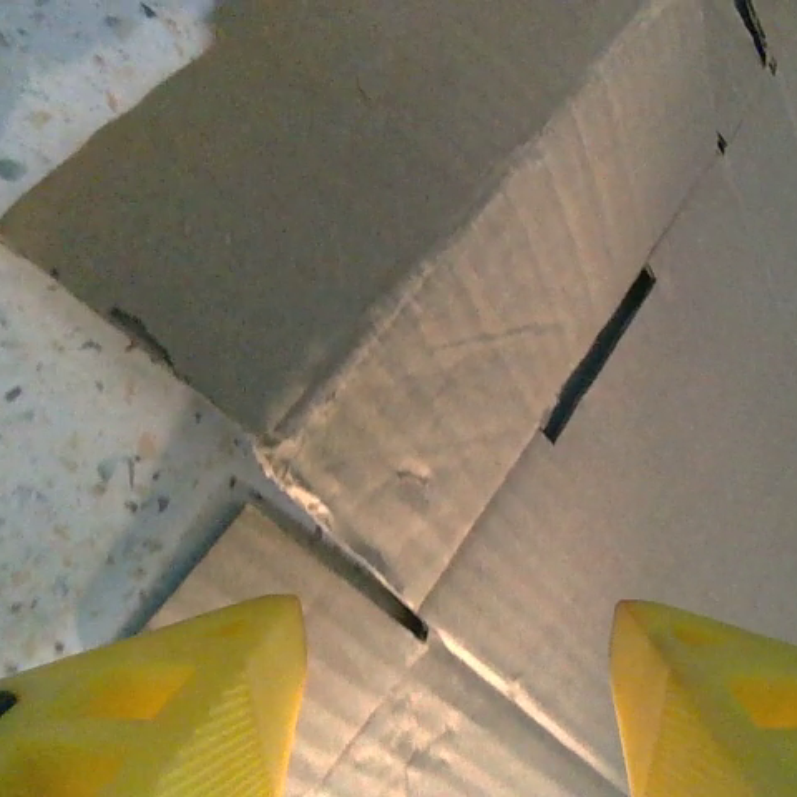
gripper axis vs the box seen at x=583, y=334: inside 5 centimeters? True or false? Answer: true
